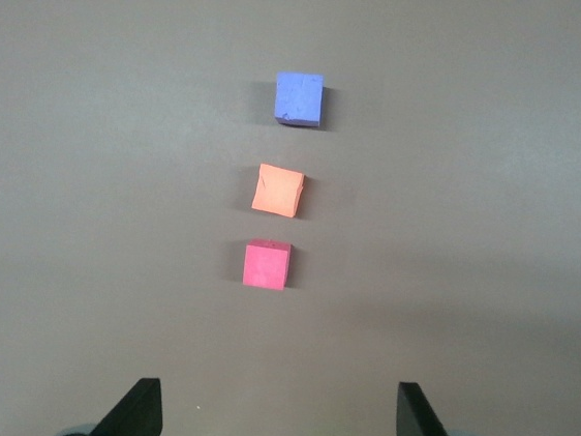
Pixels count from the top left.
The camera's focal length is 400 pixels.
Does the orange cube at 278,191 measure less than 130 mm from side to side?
yes
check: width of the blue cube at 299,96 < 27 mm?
no
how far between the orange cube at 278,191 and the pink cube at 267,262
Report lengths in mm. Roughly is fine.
102
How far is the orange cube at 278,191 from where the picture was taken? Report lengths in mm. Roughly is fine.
555
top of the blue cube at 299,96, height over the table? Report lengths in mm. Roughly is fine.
58
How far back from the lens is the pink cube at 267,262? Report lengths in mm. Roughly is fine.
574
